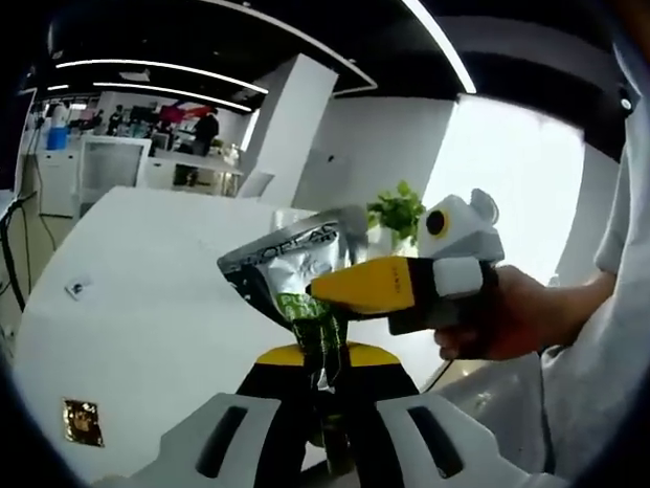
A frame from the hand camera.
When you look at this picture and think about how far things are from the camera, which would you say is nearer, the green potted plant at (398, 209) or the silver skincare sachet at (293, 272)? Answer in a sentence. That would be the silver skincare sachet.
Can you tell how far the surface at (306, 66) is from the camera, in meters? Answer in a sentence. I'd say 2.327 m.
How far apart are the green potted plant at (398, 209) and the silver skincare sachet at (293, 272) in real space, point to point, in meters? Tell me briefly. Around 1.023 m.
Roughly how far is the surface at (180, 116) from the surface at (219, 339) in the actual scene, in meters? Tell me briefly. Just about 5.183 m.
How far does the camera sit from the surface at (180, 116), in meters? Answer in a sentence. It's about 3.440 m away.
how far between the surface at (379, 161) and the surface at (502, 185)
I need it in meters. Tell me briefly. Somewhere around 1.704 m.
